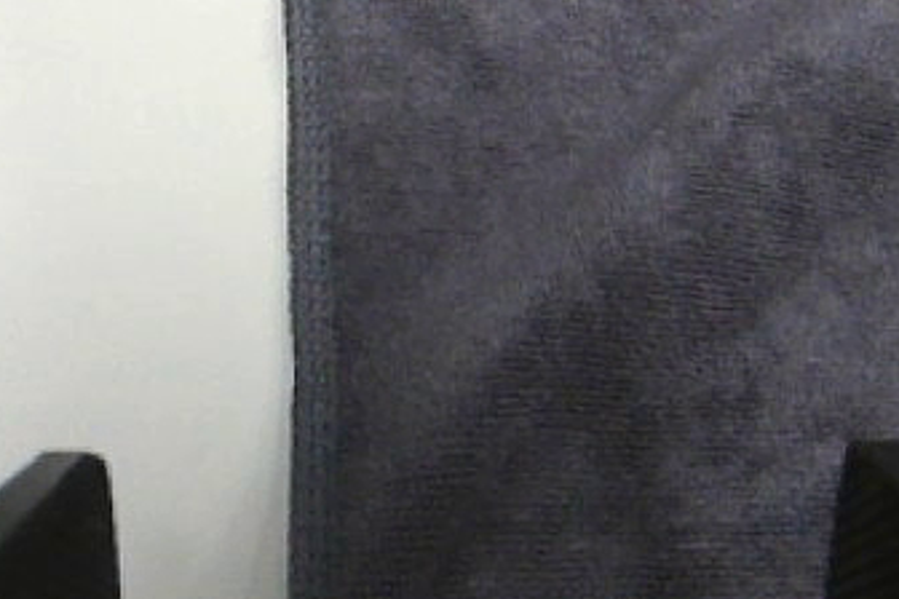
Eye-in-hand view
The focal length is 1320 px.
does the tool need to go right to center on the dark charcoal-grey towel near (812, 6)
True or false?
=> True.
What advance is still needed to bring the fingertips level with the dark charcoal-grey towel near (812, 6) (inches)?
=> 6.0
